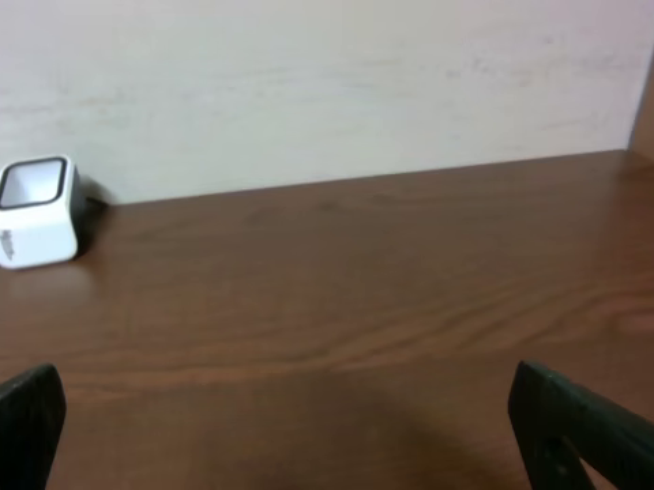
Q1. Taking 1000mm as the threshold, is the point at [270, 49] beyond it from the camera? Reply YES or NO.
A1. NO

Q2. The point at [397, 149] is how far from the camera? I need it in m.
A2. 0.594m

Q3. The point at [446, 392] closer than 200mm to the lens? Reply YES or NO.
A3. NO

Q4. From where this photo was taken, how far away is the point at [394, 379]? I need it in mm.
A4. 305mm

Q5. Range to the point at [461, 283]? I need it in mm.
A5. 393mm

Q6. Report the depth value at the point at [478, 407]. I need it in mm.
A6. 283mm

